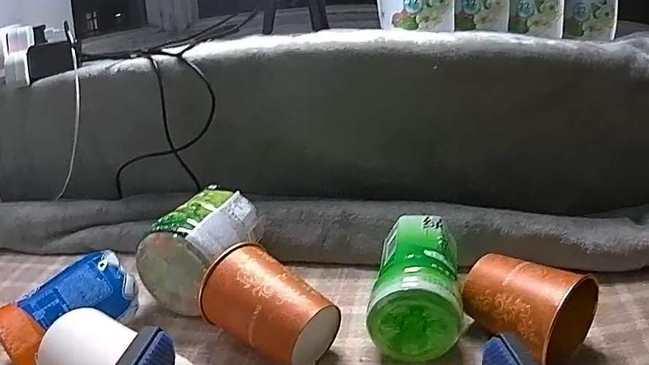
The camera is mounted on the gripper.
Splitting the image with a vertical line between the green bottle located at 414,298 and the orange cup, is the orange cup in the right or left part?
Left.
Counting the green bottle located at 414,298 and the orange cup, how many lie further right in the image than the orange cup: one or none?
One.
